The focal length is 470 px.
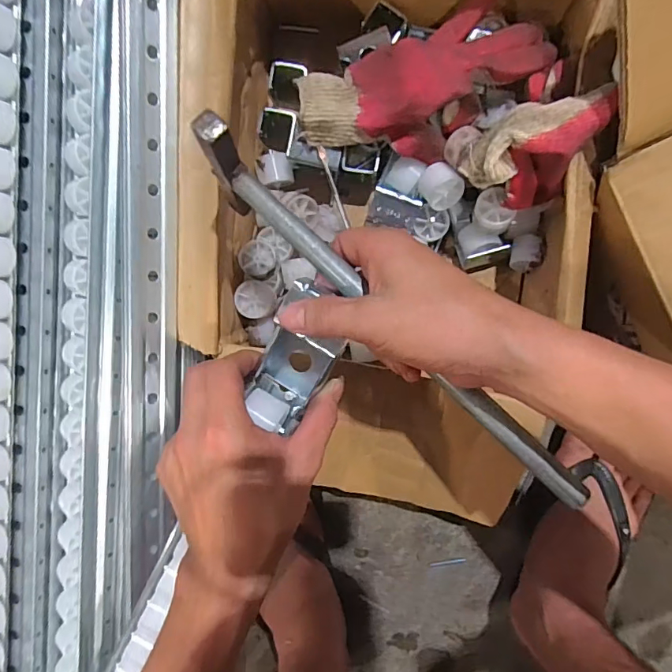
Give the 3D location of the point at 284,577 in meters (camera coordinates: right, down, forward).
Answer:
(-0.049, 0.230, 0.446)

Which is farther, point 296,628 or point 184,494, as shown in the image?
point 296,628

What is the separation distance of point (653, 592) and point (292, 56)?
2.179ft

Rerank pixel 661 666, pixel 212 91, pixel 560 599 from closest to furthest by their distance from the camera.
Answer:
pixel 212 91, pixel 560 599, pixel 661 666

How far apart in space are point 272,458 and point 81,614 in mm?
345

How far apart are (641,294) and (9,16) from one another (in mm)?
542

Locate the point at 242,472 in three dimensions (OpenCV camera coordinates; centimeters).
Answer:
(-5.2, 7.6, 26.3)

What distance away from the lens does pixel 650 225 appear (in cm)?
32.5

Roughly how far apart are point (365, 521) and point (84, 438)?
0.292 meters

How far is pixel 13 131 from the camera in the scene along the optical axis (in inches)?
15.53

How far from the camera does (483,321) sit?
0.221m

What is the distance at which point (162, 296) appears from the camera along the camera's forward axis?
41.4 centimetres

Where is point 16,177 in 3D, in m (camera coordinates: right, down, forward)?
(-0.270, -0.134, 0.400)

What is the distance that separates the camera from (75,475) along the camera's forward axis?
43.8 centimetres

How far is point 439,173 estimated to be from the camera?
1.371 feet

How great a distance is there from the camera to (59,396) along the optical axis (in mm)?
445

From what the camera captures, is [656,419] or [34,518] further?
[34,518]

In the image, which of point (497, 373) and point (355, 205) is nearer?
point (497, 373)

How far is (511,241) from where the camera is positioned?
438 millimetres

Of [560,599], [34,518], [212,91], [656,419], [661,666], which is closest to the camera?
[656,419]

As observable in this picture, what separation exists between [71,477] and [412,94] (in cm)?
45.3

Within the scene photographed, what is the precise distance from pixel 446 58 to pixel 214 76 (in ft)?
0.599

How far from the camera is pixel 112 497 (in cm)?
46.1
